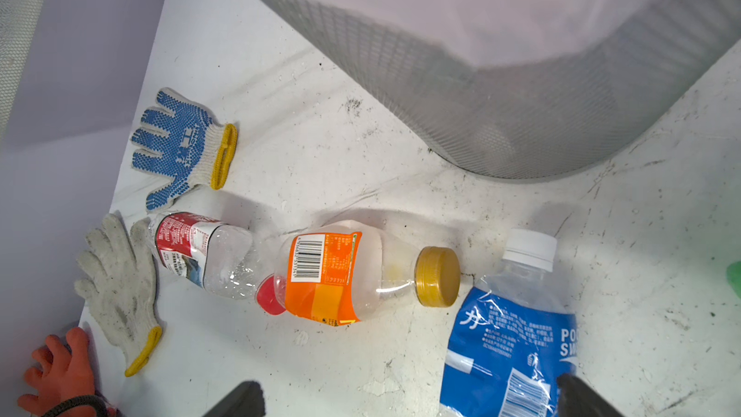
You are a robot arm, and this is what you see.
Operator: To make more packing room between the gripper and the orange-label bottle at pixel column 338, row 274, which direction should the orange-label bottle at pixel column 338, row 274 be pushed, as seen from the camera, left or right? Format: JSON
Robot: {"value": "left"}
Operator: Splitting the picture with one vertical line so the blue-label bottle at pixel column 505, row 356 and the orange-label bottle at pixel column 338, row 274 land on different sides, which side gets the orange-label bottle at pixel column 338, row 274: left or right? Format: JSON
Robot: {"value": "left"}
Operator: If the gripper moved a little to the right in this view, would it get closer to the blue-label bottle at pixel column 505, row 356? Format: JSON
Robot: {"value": "yes"}
